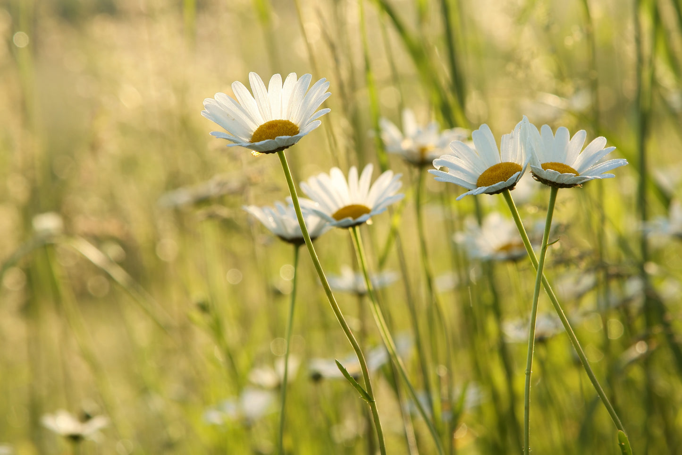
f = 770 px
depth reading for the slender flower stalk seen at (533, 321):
31.1 cm
